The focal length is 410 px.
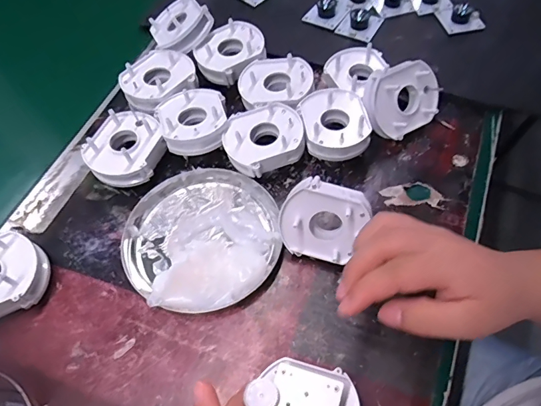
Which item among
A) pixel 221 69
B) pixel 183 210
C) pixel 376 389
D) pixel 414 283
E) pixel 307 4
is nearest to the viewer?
pixel 414 283

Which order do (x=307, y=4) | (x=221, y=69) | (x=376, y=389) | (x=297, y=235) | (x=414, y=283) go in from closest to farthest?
(x=414, y=283) < (x=376, y=389) < (x=297, y=235) < (x=221, y=69) < (x=307, y=4)

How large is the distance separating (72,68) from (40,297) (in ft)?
2.239

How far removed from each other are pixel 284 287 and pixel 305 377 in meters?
0.088

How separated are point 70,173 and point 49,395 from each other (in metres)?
0.195

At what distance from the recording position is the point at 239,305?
1.031 feet

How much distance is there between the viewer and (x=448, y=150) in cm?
37.7

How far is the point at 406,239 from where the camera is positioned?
237 mm

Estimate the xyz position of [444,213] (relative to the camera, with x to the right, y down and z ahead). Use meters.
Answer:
(0.153, 0.009, 0.342)

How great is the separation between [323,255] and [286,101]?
15.0 cm

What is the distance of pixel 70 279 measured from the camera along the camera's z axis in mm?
340

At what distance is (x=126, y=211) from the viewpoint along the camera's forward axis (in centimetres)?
37.1

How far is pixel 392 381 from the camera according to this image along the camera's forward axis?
0.275 m

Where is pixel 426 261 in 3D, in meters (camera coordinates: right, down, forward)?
(0.091, 0.034, 0.227)

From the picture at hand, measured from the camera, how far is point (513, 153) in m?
0.986

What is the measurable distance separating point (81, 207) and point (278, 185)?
6.92 inches

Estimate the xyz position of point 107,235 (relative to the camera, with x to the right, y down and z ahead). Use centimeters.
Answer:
(-13.8, 2.9, 36.0)

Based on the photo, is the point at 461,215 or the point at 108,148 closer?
the point at 461,215

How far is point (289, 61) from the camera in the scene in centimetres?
40.6

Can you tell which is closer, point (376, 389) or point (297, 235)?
point (376, 389)

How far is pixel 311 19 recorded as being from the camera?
482mm

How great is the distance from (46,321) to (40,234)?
81 mm

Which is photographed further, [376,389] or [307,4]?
[307,4]
